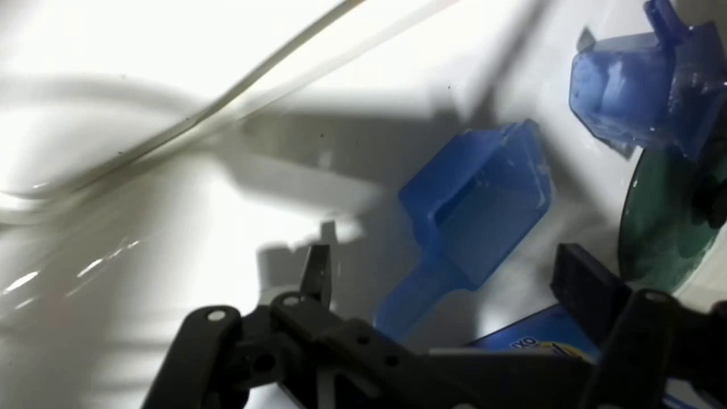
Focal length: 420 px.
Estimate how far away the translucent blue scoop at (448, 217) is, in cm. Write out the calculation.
Actual size: about 6.8 cm
Endpoints: (410, 179), (497, 266)
Size in pixels = sqrt((497 - 410)^2 + (266 - 179)^2) = 123 px
Distance from the camera = focal length * actual size / size in pixels = 420 * 6.8 / 123 = 23.2 cm
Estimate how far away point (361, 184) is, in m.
0.220
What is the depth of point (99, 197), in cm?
16.2
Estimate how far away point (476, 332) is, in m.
0.308
